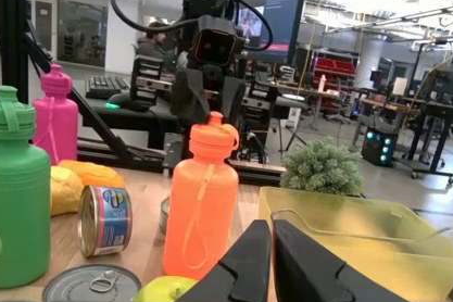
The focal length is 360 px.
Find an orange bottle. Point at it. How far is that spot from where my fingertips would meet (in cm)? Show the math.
Where the fingertips would meet: at (271, 234), depth ≈ 10.9 cm
Orange bottle: at (206, 180), depth ≈ 36.9 cm
Forward = object depth − fingertip depth = 36.9 − 10.9 = 26.0 cm
Right of the fingertips ≈ -4.2 cm
Down from the fingertips ≈ -1.1 cm
Distance = √(forward² + right² + down²) = √(26.0² + (-4.2)² + (-1.1)²) = 26.4 cm
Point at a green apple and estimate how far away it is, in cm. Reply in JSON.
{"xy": [167, 287], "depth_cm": 29.9}
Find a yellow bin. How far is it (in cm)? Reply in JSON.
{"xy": [380, 247], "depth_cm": 42.6}
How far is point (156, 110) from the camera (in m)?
1.051
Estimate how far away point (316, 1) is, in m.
5.224
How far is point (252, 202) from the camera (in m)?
0.687
